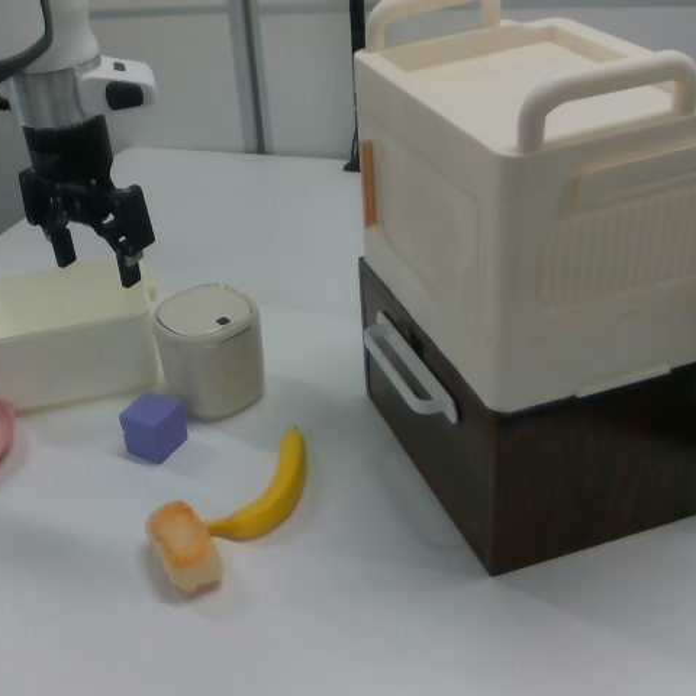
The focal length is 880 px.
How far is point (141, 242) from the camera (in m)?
0.820
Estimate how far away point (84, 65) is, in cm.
74.6
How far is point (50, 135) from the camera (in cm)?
77.8
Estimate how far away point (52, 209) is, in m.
0.852
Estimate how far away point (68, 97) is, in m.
0.749
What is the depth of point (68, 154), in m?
0.780
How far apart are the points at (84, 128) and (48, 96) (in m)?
0.049
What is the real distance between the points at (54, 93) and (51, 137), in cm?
4.4
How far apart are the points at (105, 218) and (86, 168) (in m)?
0.060
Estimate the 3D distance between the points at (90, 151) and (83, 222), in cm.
8.1
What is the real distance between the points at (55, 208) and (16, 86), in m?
0.135
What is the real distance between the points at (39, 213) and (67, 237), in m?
0.036
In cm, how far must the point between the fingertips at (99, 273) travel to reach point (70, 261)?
4.4
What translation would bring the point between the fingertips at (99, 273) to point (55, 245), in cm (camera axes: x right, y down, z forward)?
-4.4, -2.8, 0.2
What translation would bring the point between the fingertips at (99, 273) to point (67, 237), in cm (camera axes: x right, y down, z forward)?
-3.4, -3.8, 1.2
